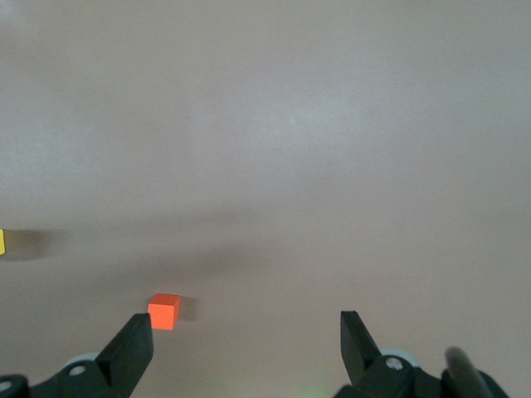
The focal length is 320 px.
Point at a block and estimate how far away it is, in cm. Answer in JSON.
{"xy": [163, 308], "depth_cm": 61.3}
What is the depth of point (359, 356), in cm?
11.8
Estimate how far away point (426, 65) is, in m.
0.616
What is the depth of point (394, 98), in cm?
62.3
